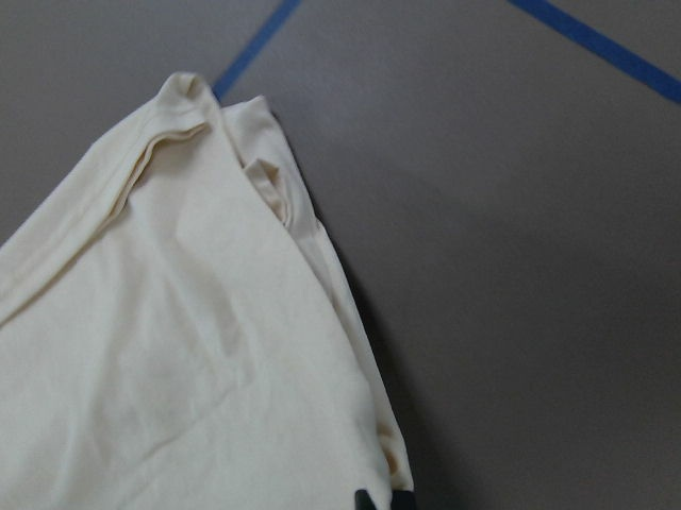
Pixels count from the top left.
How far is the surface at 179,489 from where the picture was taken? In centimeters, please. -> Close to 24.3 centimeters.
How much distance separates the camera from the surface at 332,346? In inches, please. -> I'd say 8.5 inches.
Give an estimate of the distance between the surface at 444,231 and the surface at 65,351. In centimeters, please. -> My estimate is 22.1 centimeters.
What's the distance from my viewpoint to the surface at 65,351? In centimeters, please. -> I'd estimate 28.0 centimeters.
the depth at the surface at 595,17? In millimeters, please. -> The depth is 237 millimeters.
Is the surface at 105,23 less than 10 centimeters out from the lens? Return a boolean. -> False
